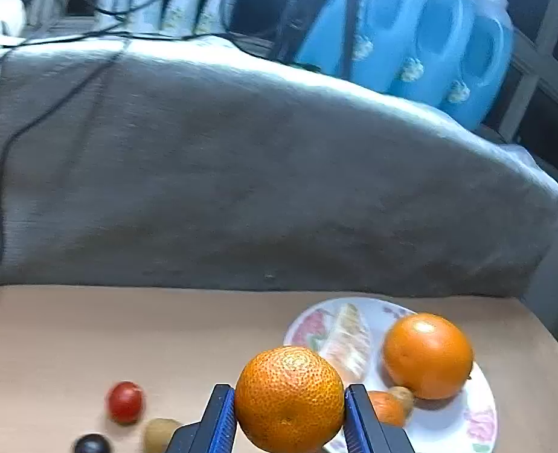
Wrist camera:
Give me the depth of point (98, 165). Report lengths in mm.
231 mm, roughly.
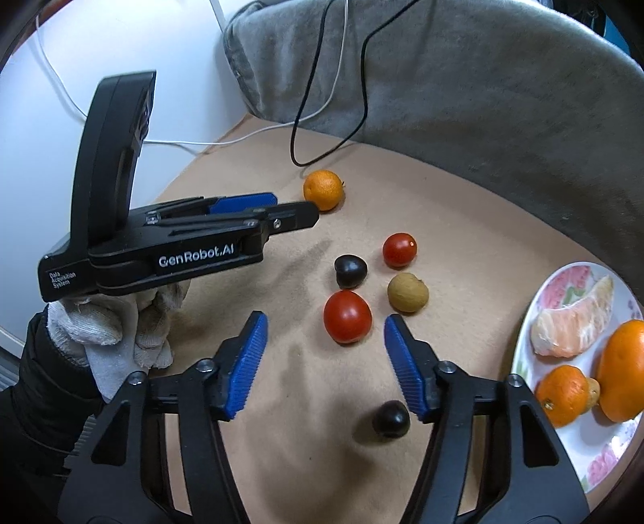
Give me the depth of point (510, 227). Report lengths in mm.
172 mm, roughly.
